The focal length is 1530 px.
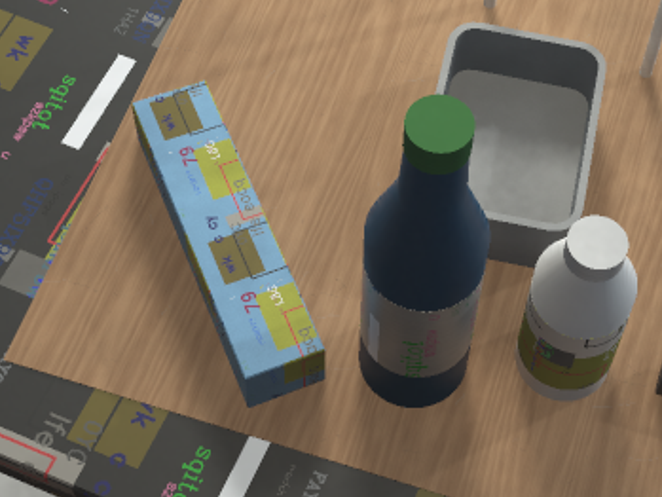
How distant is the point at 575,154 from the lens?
0.906 metres

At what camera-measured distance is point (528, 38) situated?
89.7 centimetres

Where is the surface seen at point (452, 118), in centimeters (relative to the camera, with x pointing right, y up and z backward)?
(5.1, 5.5, -64.4)

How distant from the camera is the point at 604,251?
728mm

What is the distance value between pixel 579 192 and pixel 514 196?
2.21 inches

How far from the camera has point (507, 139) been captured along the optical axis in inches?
35.86

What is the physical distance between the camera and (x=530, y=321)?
78.8 centimetres

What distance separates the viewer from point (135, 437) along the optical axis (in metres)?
0.822

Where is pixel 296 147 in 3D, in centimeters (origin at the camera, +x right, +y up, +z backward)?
(-2.0, 6.0, -91.1)

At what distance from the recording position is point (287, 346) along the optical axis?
805mm

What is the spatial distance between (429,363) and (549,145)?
0.635ft

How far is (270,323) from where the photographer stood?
2.662ft

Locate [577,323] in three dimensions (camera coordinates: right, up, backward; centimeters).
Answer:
(12.2, -3.7, -75.2)

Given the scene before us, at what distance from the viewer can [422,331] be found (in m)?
0.747
